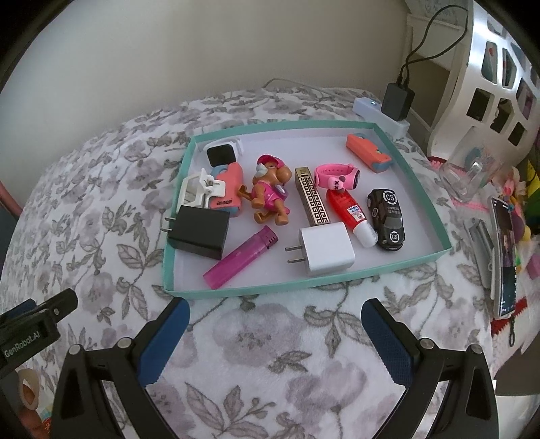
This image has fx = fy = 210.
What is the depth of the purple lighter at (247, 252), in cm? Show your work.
Physical size ≈ 7.9 cm
Endpoints: (207, 284), (273, 232)
Size in pixels = √((273 − 207)² + (284 − 232)²) = 84 px
Distance = focal length × physical size / size in pixels = 210 × 7.9 / 84 = 19.8 cm
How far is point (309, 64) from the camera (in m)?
0.378
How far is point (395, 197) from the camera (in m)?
0.193
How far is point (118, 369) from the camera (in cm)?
4.6
